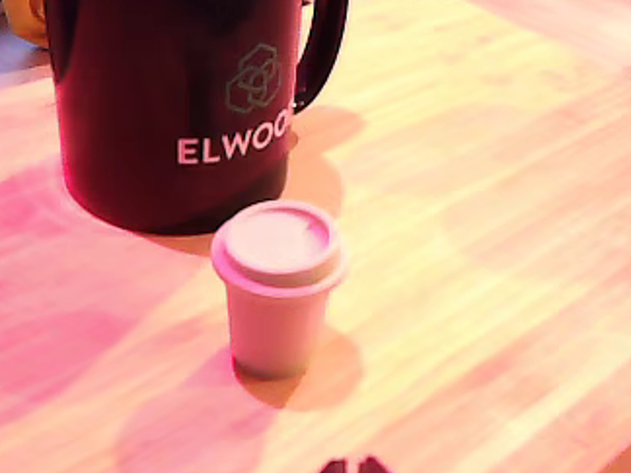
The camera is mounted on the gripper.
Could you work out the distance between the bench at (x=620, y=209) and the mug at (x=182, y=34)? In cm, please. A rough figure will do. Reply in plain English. The straight-line distance between the bench at (x=620, y=209) and the mug at (x=182, y=34) is 18 cm.
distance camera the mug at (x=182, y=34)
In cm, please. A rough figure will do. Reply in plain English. The mug at (x=182, y=34) is at a depth of 25 cm.
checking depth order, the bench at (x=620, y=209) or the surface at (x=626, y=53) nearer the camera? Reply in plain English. Checking the bench at (x=620, y=209) against the surface at (x=626, y=53), the one with less depth is the bench at (x=620, y=209).
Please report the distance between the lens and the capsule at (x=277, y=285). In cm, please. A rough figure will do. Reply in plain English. The distance between the lens and the capsule at (x=277, y=285) is 22 cm.
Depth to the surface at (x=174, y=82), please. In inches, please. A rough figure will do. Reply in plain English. The distance between the lens and the surface at (x=174, y=82) is 10 in.
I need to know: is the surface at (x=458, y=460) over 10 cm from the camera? Yes
